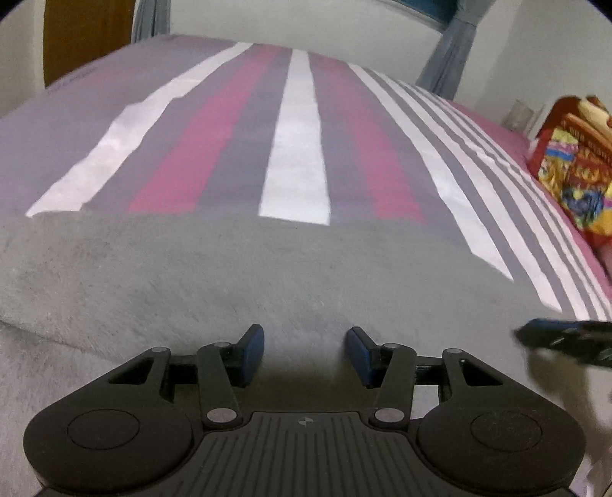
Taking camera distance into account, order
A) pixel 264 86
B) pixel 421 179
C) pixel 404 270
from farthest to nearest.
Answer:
pixel 264 86
pixel 421 179
pixel 404 270

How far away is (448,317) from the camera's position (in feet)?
0.560

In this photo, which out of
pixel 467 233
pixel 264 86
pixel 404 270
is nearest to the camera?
pixel 404 270

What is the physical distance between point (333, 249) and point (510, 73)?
2.132m

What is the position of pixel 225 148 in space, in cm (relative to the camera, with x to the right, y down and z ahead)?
(-7.1, -10.5, 24.2)

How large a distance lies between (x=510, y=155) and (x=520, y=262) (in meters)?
0.638

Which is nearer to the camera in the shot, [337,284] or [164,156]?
[337,284]

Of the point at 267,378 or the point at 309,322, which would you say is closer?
the point at 267,378

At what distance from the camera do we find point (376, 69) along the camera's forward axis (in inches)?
56.82

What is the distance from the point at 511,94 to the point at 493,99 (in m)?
0.175

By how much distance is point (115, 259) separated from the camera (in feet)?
0.473

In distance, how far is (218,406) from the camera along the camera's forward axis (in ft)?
0.207

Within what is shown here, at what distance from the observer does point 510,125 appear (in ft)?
3.900

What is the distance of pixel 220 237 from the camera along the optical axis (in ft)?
0.563

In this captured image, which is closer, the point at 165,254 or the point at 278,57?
the point at 165,254

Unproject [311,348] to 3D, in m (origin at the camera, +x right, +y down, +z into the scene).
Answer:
(0.004, 0.042, 0.135)

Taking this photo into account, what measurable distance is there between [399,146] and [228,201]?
0.874 feet

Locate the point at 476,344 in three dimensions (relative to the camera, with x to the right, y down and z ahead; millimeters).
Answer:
(114, 54, 157)

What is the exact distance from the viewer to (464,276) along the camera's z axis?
201 millimetres

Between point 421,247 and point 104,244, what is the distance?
227mm

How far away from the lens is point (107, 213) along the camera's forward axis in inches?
6.45

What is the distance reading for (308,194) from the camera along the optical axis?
22.4 cm

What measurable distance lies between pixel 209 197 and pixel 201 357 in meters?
0.135
